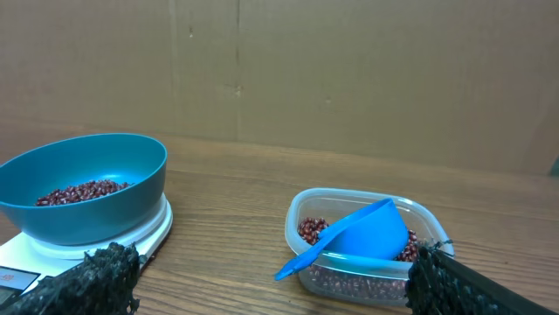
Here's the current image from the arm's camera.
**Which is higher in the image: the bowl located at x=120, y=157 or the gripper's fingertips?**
The bowl located at x=120, y=157 is higher in the image.

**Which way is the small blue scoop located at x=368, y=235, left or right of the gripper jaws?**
Right.

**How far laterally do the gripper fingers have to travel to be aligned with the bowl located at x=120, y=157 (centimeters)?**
Should be 22.0 cm to the left.

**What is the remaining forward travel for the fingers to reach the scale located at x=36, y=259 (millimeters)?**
Close to 147 mm.

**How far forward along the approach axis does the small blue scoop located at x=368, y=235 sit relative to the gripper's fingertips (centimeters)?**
That'd be 13.4 cm.

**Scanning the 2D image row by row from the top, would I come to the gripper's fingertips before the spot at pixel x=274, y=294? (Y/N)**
Y.

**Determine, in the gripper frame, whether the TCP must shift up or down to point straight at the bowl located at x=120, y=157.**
For pointing at the bowl located at x=120, y=157, the required vertical shift in the gripper's own frame is down.

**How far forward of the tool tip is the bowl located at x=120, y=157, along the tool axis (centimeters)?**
Around 28.4 cm forward.

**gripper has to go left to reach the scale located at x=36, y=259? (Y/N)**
Y

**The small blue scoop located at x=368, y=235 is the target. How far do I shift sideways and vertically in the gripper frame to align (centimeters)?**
You'd move 8.2 cm to the right and 10.3 cm down.

